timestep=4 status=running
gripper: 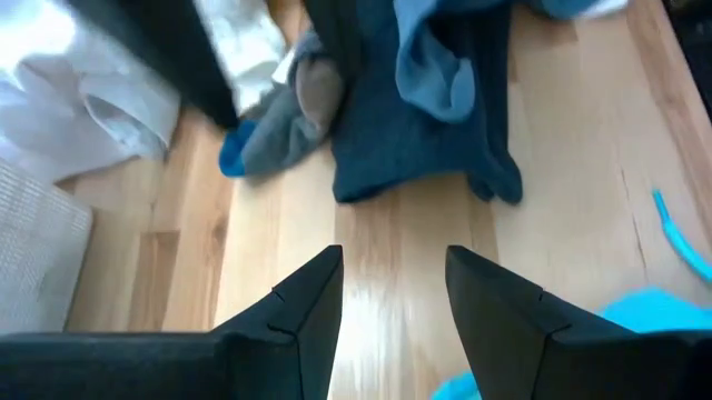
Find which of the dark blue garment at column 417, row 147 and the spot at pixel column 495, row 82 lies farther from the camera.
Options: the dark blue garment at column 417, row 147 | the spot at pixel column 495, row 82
the spot at pixel column 495, row 82

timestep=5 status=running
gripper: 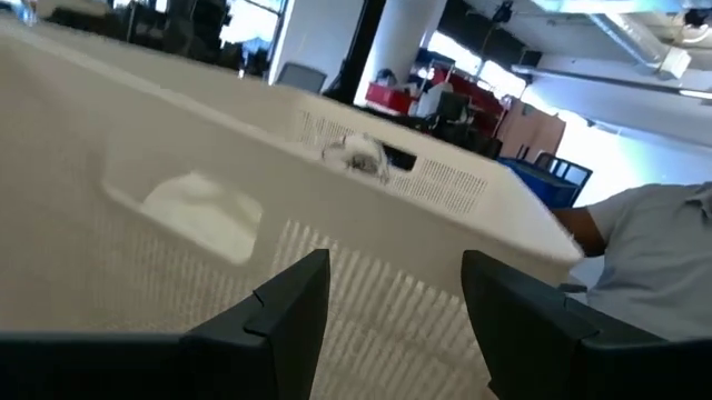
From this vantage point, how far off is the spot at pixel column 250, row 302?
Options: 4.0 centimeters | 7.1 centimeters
7.1 centimeters

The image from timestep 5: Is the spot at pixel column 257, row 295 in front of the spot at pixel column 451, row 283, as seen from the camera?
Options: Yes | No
Yes

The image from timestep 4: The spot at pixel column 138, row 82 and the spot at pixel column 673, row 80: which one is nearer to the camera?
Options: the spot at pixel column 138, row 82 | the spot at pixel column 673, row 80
the spot at pixel column 673, row 80

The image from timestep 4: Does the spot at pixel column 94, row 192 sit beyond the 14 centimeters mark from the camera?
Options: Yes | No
Yes

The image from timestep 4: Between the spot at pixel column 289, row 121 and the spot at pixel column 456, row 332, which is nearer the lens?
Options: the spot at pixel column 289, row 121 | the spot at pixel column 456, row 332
the spot at pixel column 456, row 332

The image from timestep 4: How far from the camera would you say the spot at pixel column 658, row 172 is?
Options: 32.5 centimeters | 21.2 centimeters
21.2 centimeters

